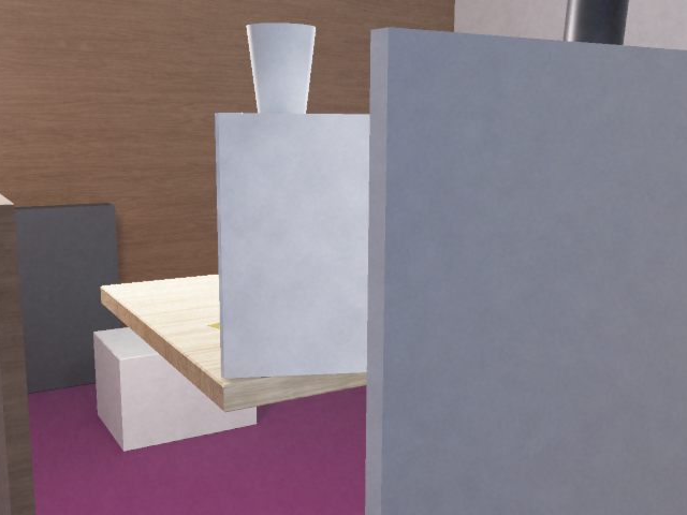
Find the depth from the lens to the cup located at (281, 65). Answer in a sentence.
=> The distance between the lens and the cup located at (281, 65) is 84.2 centimeters.
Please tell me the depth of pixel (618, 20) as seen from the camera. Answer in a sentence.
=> Along the camera's viewing axis, pixel (618, 20) is 104.7 centimeters out.
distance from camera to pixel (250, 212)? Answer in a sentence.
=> In this image, the depth of pixel (250, 212) is roughly 78.8 centimeters.
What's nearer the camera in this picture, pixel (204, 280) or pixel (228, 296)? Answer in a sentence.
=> Out of pixel (204, 280) and pixel (228, 296), closest to the camera is pixel (228, 296).
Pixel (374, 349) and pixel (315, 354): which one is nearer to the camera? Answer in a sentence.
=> When pixel (374, 349) and pixel (315, 354) are compared by distance to the camera, the closer is pixel (374, 349).
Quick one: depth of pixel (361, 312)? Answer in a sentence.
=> From the viewpoint of this photo, pixel (361, 312) is 82.2 centimeters away.
